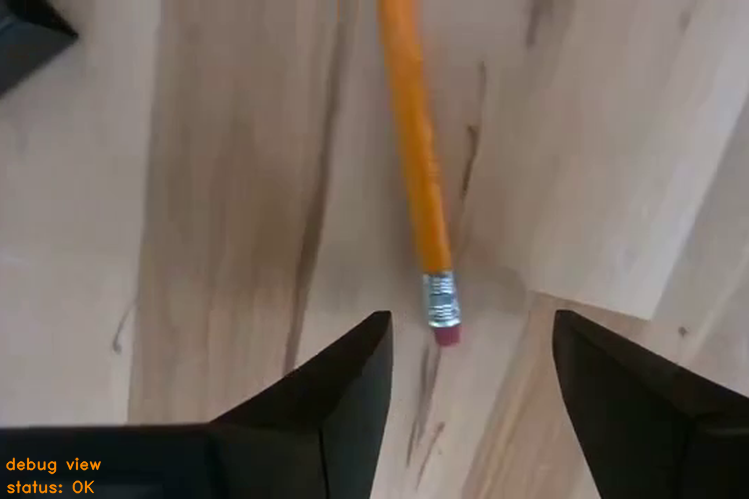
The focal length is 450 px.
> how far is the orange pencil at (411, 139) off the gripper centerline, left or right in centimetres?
1.6 centimetres to the left
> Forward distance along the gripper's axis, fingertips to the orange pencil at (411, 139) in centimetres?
0.7 centimetres
